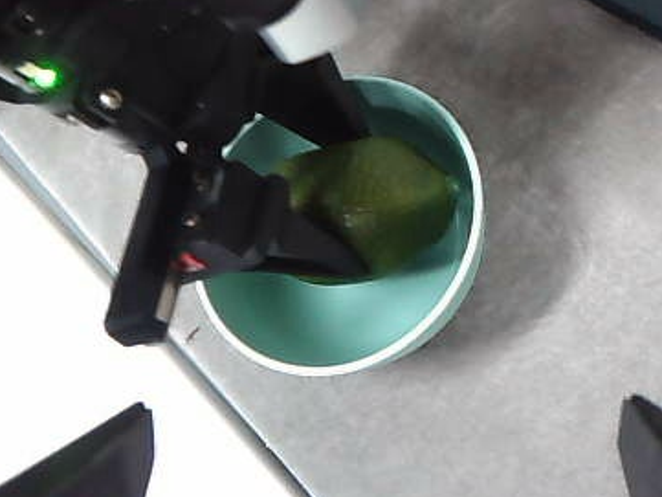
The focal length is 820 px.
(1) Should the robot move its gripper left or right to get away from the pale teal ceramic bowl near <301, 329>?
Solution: right
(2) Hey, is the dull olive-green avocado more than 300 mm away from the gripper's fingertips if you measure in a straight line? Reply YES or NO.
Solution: NO.
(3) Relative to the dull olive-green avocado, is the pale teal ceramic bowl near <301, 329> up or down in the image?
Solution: down
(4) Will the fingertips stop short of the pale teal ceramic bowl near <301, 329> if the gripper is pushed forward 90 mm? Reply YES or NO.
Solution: YES.
